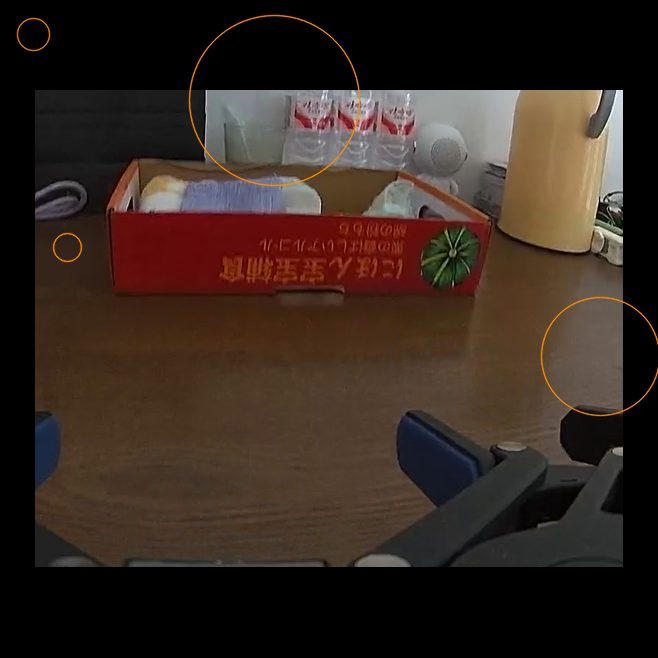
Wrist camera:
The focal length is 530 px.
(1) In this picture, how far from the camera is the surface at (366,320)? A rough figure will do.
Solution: 42 cm
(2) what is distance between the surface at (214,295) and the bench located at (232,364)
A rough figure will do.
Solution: 11 cm
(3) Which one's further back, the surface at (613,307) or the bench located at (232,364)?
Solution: the surface at (613,307)
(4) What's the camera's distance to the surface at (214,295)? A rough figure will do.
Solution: 42 cm
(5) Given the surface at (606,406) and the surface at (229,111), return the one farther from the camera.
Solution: the surface at (229,111)
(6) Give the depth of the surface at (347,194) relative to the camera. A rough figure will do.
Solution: 64 cm
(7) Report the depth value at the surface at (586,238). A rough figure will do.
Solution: 67 cm
